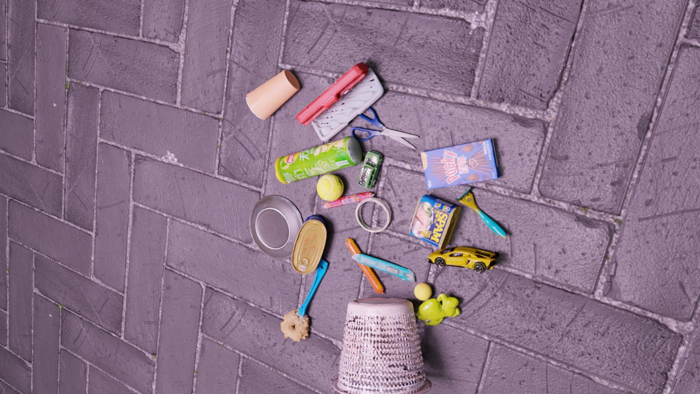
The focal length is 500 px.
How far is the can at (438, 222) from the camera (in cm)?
111.2
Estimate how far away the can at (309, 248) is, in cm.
126.3
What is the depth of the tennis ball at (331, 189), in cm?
121.6
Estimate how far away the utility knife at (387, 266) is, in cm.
119.9
